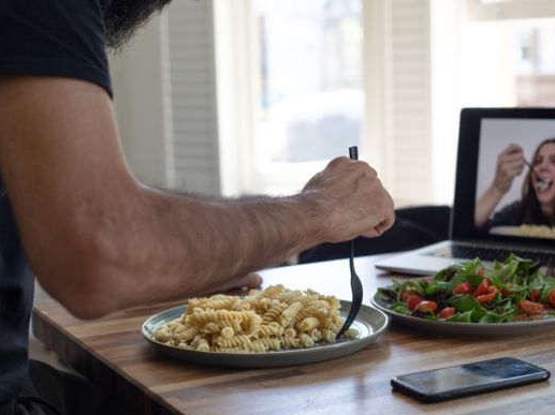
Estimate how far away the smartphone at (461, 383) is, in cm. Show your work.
Opposite edges: (397, 392), (542, 367)
Physical size parallel to the image plane ≈ 17.1 cm
Size in pixels = √((542 - 397)² + (392 - 367)²) = 147 px
Focal length ≈ 1060 px
Distance from the camera = focal length · physical size / size in pixels = 1060 · 17.1 / 147 = 123.3 cm
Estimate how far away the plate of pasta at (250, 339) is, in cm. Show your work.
Opposite edges: (144, 338), (386, 316)
Physical size parallel to the image plane ≈ 31.5 cm
Size in pixels = √((386 - 144)² + (338 - 316)²) = 243 px
Distance from the camera = focal length · physical size / size in pixels = 1060 · 31.5 / 243 = 137.4 cm
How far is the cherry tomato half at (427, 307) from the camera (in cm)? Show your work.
Opposite edges: (414, 307), (437, 307)
Physical size parallel to the image plane ≈ 3.2 cm
Size in pixels = 437 - 414 = 23 px
Distance from the camera = focal length · physical size / size in pixels = 1060 · 3.2 / 23 = 147.5 cm
